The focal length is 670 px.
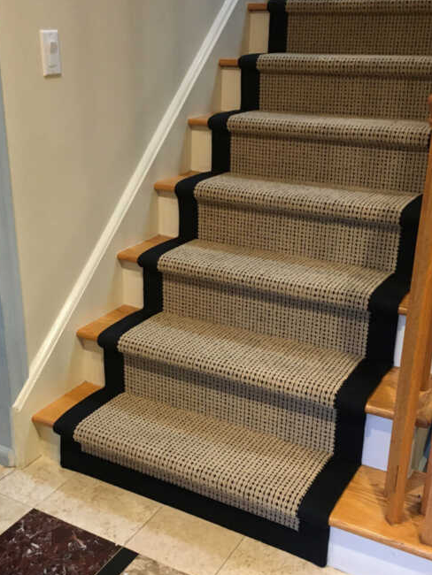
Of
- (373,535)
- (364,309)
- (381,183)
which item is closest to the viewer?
(373,535)

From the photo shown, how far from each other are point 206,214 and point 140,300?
0.38m

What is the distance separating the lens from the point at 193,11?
247 cm

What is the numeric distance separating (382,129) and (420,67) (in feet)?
0.96

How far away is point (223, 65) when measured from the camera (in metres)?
2.66

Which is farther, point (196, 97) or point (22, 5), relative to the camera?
point (196, 97)

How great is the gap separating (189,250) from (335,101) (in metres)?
0.79

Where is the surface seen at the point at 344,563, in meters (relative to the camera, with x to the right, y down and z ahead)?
(0.32, 0.69, 1.64)

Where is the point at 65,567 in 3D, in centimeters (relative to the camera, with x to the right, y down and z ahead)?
(-38, 70, 164)

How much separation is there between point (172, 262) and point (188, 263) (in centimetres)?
6

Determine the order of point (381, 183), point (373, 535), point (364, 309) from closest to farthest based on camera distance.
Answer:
point (373, 535) < point (364, 309) < point (381, 183)

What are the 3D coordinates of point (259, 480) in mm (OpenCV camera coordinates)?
(113, 497, 1705)

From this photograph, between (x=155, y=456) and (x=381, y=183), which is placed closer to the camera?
(x=155, y=456)

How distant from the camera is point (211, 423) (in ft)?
6.49

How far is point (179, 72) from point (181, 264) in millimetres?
760

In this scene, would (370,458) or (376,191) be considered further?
(376,191)

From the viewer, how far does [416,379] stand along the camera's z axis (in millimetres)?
1441

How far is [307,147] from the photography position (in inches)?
91.6

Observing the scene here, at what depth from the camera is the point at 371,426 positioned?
1.75 metres

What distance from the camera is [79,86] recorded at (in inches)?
78.2

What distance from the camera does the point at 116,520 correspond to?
5.92ft

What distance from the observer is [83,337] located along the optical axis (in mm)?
2148

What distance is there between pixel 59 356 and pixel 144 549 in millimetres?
670
